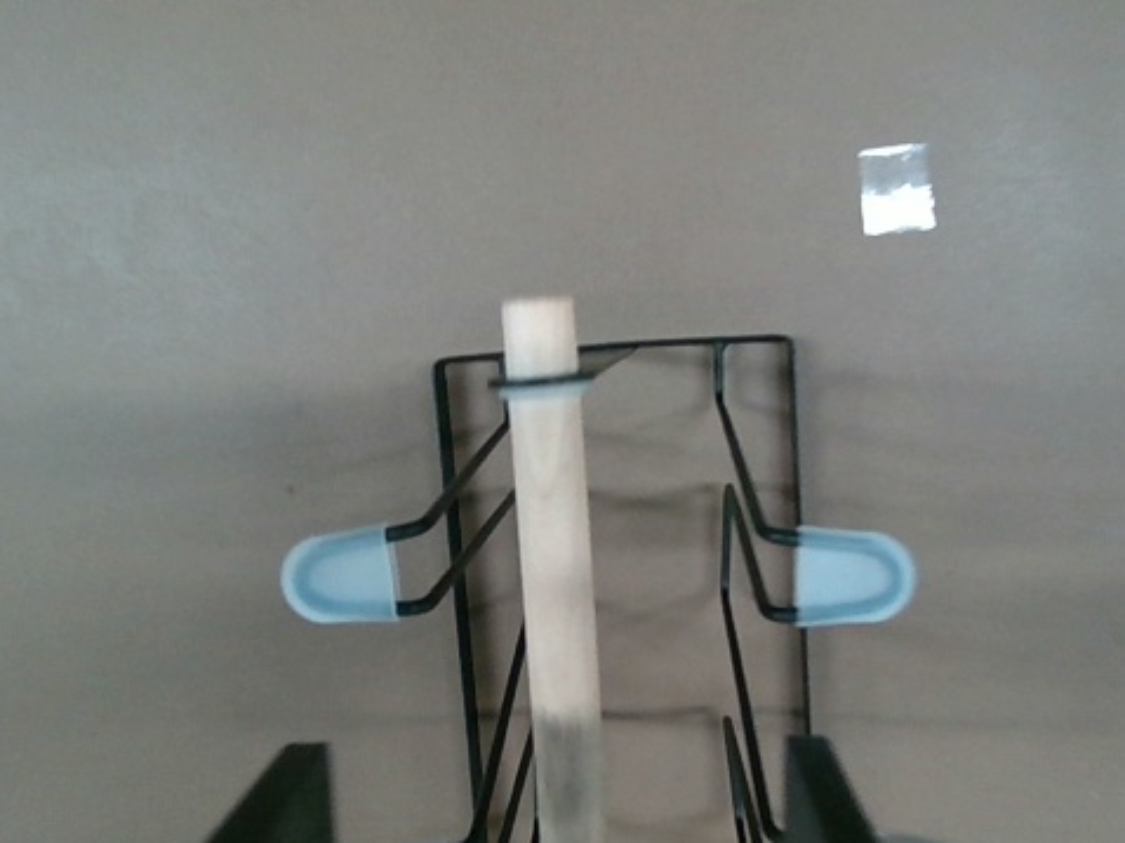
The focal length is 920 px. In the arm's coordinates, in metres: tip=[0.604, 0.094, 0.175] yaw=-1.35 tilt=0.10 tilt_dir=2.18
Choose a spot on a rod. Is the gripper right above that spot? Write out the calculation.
Rod: at (556, 627)
Spot straight below the gripper: (567, 745)
Gap right in the picture: about -0.002 m
Gap up in the picture: about 0.024 m
Picture right, in the arm's axes = (cos(yaw), sin(yaw)) = (cos(-1.35), sin(-1.35)) = (0.219, -0.976)
Picture up, in the arm's axes = (-sin(yaw), cos(yaw)) = (0.976, 0.219)
Move = gap right * picture right + gap up * picture up = -0.002 * (0.219, -0.976) + 0.024 * (0.976, 0.219) = (0.023, 0.007) m
Target = tip + move = (0.604, 0.094) + (0.023, 0.007) = (0.627, 0.101) m
Length of the move = sqrt(0.023^2 + 0.007^2) = 0.024 m
Lined up (within 0.02 m)? 0.024 >= 0.02, so no
